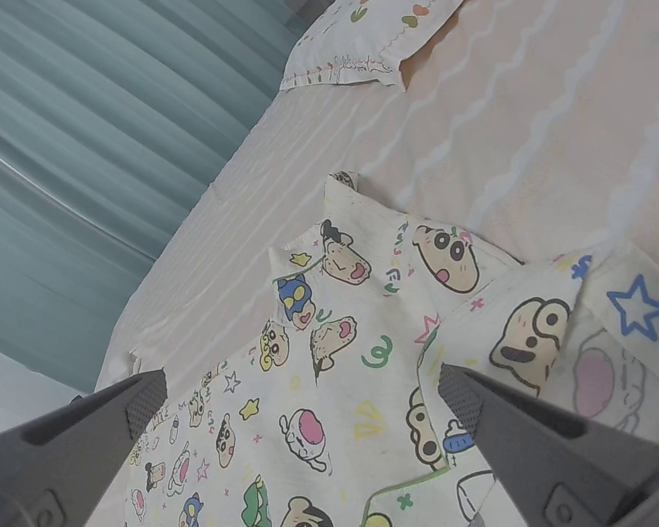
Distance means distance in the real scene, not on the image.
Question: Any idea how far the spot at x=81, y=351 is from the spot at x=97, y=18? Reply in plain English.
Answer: Roughly 2182 millimeters.

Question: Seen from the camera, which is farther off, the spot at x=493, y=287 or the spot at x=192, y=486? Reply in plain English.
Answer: Looks like the spot at x=192, y=486.

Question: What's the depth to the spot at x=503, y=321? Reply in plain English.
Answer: 122 millimeters from the camera.

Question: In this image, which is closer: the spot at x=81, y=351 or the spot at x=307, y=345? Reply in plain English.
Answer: The spot at x=307, y=345, I think.

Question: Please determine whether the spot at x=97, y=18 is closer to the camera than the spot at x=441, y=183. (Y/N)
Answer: N

